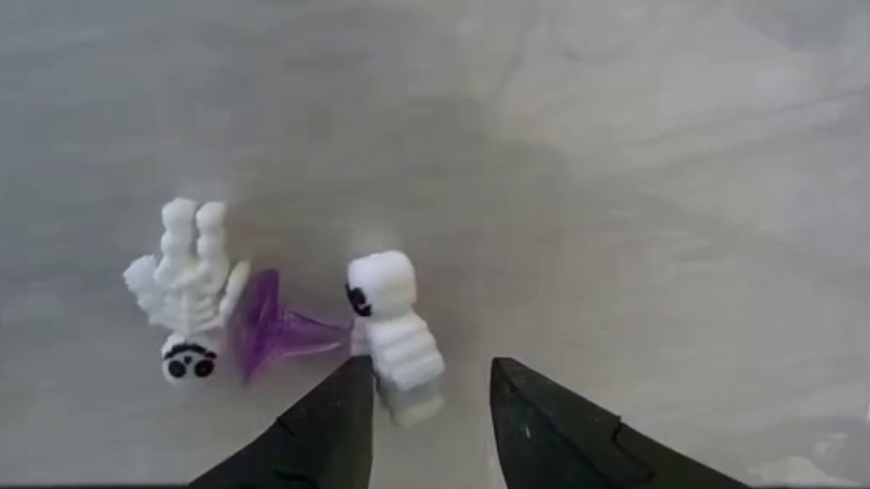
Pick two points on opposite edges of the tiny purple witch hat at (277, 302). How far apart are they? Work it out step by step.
Real size: about 1.8 cm
Endpoints: (265, 270), (297, 355)
Size in pixels = sqrt((297 - 265)^2 + (355 - 270)^2) = 91 px
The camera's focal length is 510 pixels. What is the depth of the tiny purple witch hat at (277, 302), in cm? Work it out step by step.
Depth = focal length * real size / size in pixels = 510 * 1.8 / 91 = 10.1 cm
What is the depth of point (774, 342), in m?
0.129
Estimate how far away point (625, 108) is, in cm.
10.1
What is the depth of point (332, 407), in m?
0.080
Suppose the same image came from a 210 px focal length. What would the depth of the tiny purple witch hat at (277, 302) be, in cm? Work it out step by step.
Depth = focal length * real size / size in pixels = 210 * 1.8 / 91 = 4.2 cm
